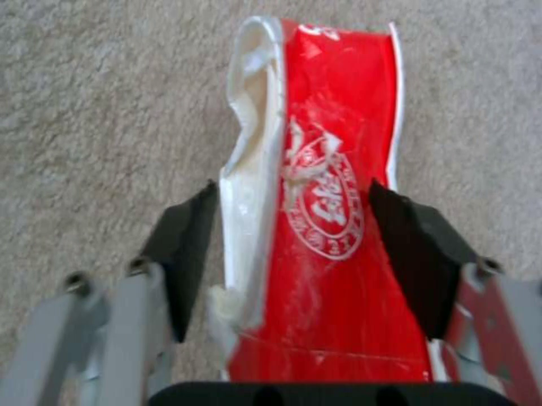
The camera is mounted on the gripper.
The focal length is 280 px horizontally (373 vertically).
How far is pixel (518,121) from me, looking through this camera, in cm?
14.5 cm
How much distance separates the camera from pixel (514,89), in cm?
14.9 cm
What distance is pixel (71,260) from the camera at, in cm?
12.6 cm
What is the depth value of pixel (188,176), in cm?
13.5 cm
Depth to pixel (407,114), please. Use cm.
14.4 cm
